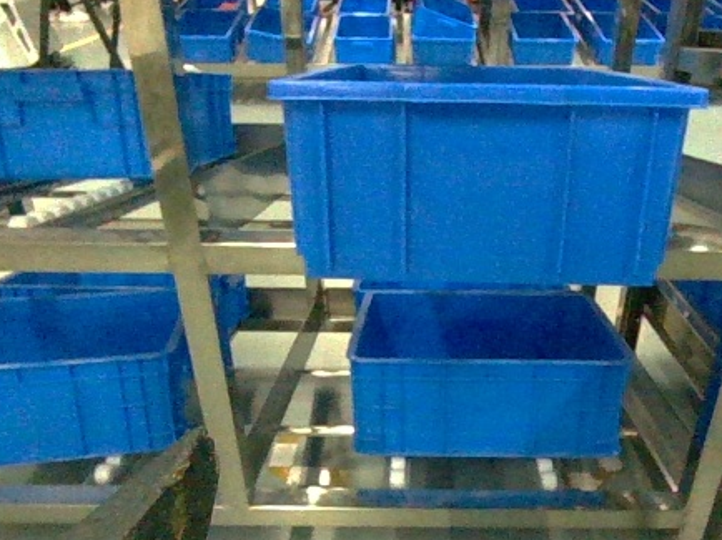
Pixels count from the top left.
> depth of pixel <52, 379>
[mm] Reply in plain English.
1017 mm from the camera.
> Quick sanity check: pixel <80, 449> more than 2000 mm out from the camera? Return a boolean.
false
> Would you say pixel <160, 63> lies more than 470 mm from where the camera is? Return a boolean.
true
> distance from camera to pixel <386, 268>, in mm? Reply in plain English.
Approximately 599 mm.
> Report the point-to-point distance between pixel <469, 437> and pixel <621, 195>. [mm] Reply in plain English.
It comes to 574 mm.
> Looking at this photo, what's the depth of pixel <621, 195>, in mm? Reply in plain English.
Approximately 546 mm.
